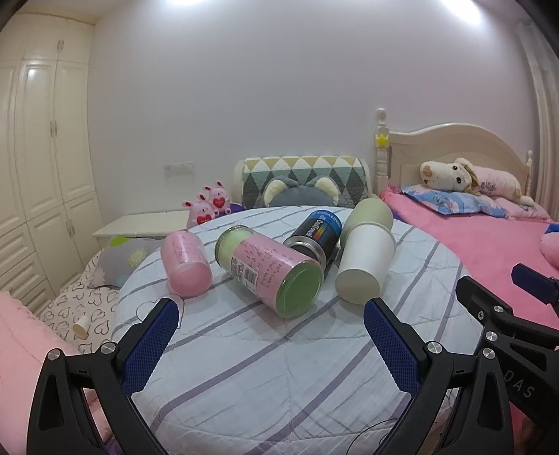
range to the pink-and-green can ... 8.4 inches
distance from camera to the point at (264,82) ... 44.4 inches
range to the pale green cup located at (371,213) ... 13.0 inches
pink cup pixel ... (185,263)
